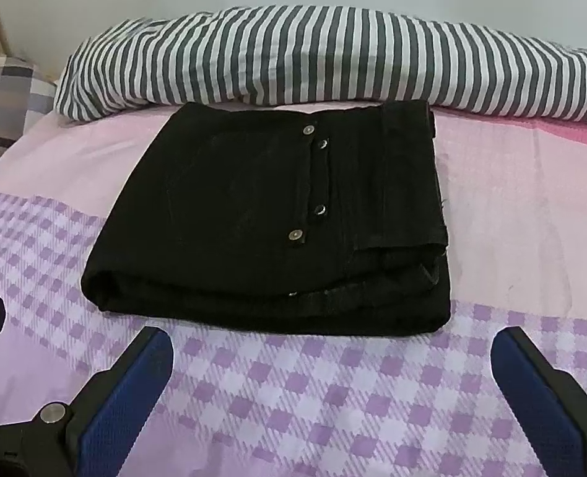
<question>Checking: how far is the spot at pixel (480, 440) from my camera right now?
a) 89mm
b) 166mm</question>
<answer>b)</answer>
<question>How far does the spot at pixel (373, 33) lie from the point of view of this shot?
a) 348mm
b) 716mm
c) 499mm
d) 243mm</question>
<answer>a)</answer>
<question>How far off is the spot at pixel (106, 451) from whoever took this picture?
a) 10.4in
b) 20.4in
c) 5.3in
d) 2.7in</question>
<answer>d)</answer>
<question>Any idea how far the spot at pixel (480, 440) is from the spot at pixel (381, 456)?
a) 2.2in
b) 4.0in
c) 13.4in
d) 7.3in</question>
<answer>a)</answer>
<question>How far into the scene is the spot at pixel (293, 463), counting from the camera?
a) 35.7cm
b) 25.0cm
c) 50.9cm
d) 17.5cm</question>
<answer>d)</answer>
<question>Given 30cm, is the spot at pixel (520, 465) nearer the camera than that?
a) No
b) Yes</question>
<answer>b)</answer>
